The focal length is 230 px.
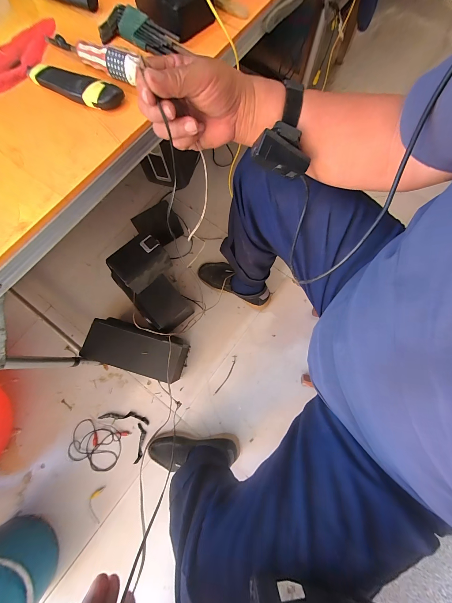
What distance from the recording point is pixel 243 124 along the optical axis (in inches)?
11.18

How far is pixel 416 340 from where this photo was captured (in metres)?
0.17

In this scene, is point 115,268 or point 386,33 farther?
point 386,33

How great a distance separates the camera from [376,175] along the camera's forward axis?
11.52 inches

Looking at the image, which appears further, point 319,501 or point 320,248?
point 320,248

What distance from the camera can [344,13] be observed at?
2.368 feet

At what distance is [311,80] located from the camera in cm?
75.2

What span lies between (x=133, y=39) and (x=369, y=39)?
4.307 ft

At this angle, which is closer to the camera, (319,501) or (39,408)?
(319,501)

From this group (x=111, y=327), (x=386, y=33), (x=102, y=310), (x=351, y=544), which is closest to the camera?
(x=351, y=544)

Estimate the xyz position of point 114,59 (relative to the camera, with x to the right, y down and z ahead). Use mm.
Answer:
(-150, -327, 308)

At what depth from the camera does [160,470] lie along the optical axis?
0.68 metres

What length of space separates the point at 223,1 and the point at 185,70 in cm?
30.7

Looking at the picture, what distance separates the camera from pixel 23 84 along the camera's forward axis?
1.091 ft

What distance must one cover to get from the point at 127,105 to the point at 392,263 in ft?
1.33

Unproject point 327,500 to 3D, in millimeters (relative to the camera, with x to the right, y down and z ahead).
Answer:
(123, 242, 277)

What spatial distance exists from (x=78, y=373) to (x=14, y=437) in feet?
0.81

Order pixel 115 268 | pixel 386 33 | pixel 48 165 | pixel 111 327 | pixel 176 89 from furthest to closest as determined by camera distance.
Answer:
pixel 386 33 > pixel 111 327 > pixel 115 268 > pixel 48 165 > pixel 176 89

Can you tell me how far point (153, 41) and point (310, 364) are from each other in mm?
543

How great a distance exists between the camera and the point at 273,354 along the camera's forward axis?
0.77 meters

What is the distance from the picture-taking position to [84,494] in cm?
65.7

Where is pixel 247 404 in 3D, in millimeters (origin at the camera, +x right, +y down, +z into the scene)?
(69, 333, 738)

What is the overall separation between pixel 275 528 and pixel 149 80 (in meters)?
0.48
